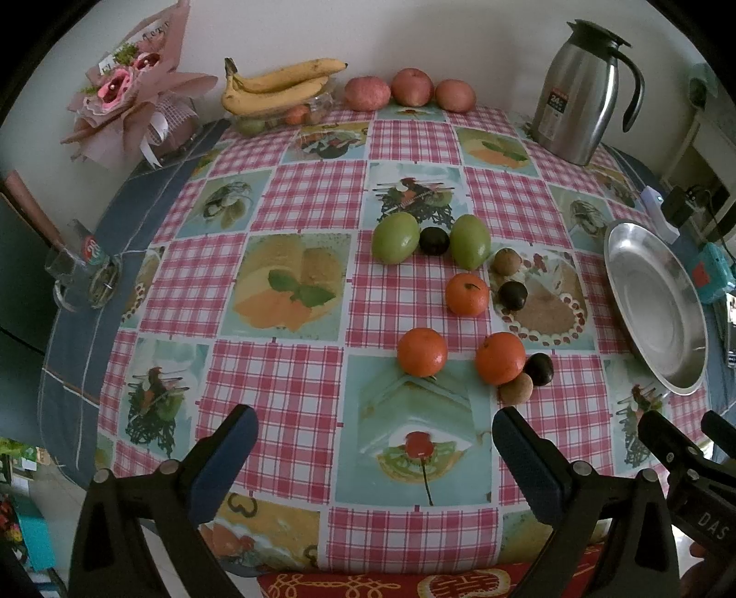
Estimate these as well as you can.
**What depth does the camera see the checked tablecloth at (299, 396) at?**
about 0.21 meters

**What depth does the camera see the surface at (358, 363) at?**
about 0.22 meters

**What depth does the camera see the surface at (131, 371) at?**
about 0.22 meters

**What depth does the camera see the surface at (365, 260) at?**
about 0.26 meters

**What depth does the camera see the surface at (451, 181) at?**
about 0.31 meters

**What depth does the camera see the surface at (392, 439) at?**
about 0.20 meters

